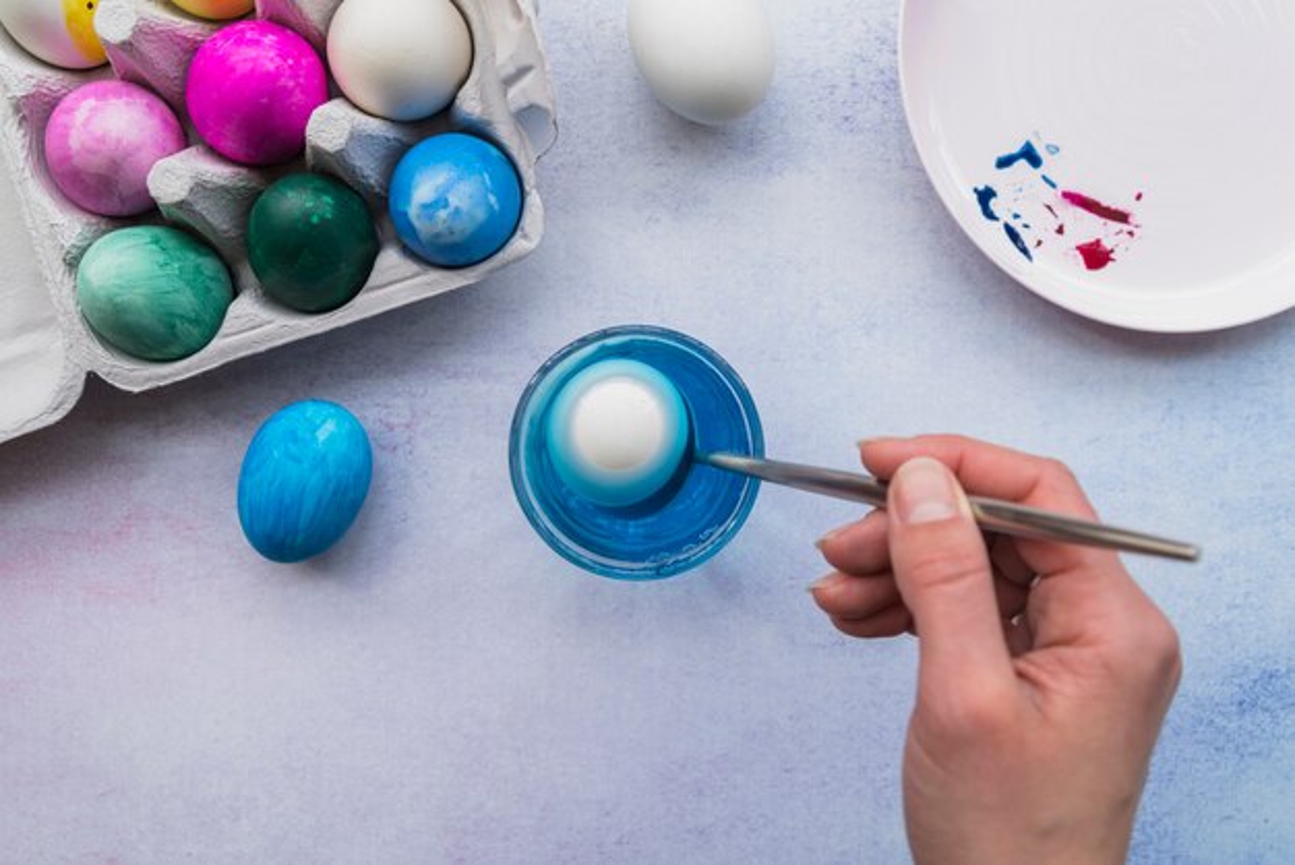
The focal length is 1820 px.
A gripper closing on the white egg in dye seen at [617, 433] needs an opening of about 1.8in.
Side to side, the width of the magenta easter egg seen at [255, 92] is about 1.8in.
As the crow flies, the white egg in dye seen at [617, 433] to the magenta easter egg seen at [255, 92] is 6.4in.
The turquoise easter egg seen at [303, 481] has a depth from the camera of 24.0in.
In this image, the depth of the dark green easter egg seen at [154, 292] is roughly 23.7in.
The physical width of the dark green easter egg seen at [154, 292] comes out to 1.7in.
